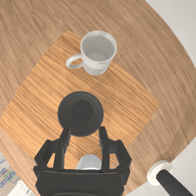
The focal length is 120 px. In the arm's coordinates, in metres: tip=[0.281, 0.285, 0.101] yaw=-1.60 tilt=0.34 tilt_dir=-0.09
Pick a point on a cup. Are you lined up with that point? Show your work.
Cup: at (80, 113)
Where the gripper would land: (86, 117)
Offset right in the picture ≈ -0.013 m
Offset up in the picture ≈ 0.012 m
Picture right, in the arm's axes = (cos(yaw), sin(yaw)) = (cos(-1.60), sin(-1.60)) = (-0.029, -1.000)
Picture up, in the arm's axes = (-sin(yaw), cos(yaw)) = (1.000, -0.029)
Move = offset right × picture right + offset up × picture up = -0.013 × (-0.029, -1.000) + 0.012 × (1.000, -0.029) = (0.012, 0.013) m
New position = tip + move = (0.281, 0.285) + (0.012, 0.013) = (0.293, 0.298) m
Length of the move = √(0.012² + 0.013²) = 0.018 m
Lined up (within 0.02 m)? 0.018 < 0.02, so yes
